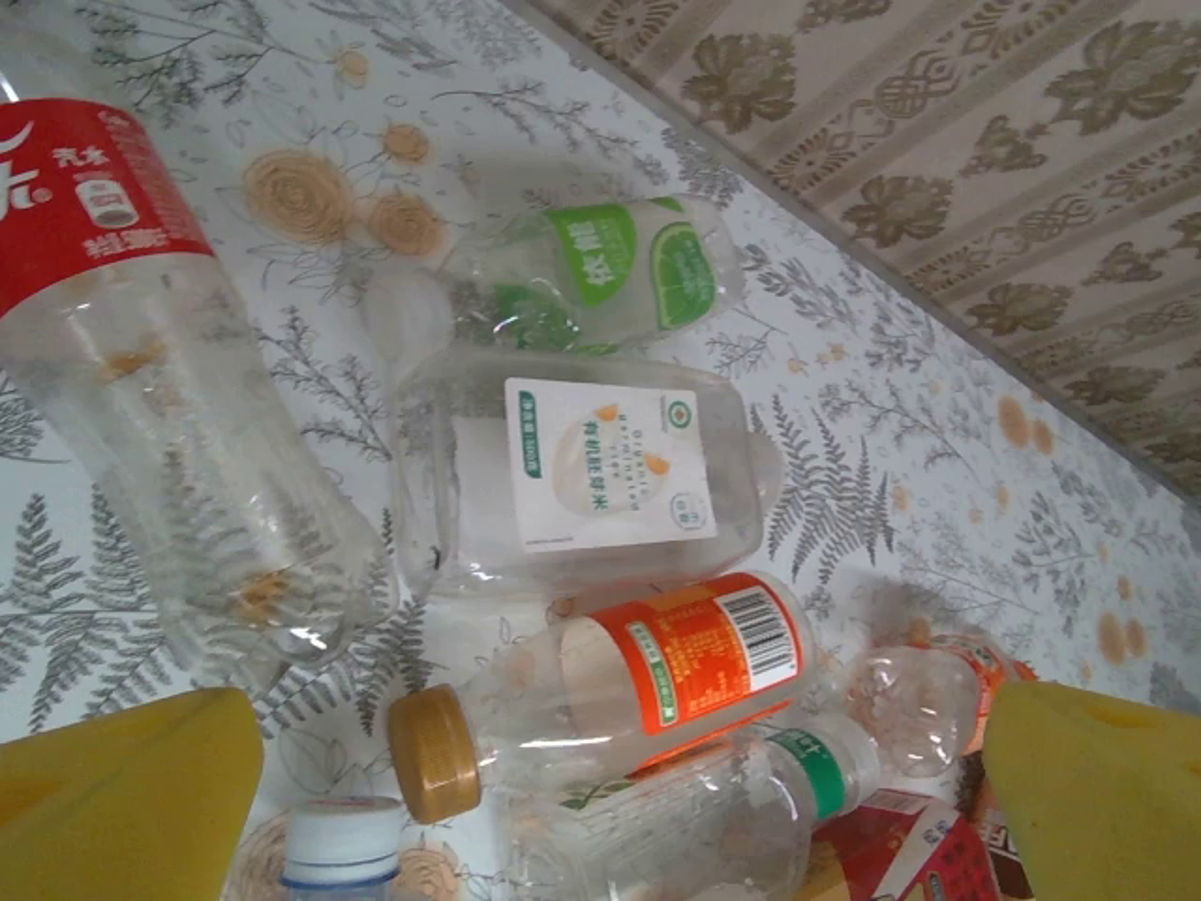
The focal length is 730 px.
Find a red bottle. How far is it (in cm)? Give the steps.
Position in the image: (130, 376)
Edge pixels: (67, 444), (256, 336)
Apparent span = √((256 − 67)² + (444 − 336)²) = 218 px
Physical span ≈ 5.8 cm
Distance = focal length × physical span / apparent span = 730 × 5.8 / 218 = 19.4 cm
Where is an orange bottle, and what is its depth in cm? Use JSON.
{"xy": [687, 656], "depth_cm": 25.8}
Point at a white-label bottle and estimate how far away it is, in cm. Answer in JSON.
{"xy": [601, 472], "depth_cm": 26.5}
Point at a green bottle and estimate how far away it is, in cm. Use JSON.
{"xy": [612, 263], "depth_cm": 28.3}
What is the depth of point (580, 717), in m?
0.241
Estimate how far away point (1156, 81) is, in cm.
37.1
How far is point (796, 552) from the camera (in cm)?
38.4
